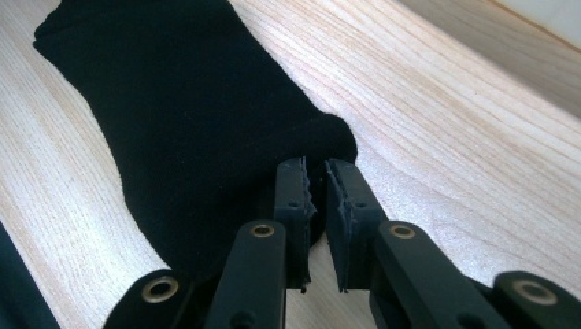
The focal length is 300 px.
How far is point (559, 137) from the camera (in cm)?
11.1
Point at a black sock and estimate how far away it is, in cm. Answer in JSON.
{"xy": [206, 117], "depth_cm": 11.5}
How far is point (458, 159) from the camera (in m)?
0.115
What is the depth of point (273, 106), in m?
0.112
